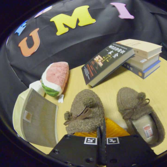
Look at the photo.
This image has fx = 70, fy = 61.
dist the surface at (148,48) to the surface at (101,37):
43.3 centimetres
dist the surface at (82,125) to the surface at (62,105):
26.4 centimetres
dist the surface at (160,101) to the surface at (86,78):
33.1 centimetres
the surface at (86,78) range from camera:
35.1 centimetres
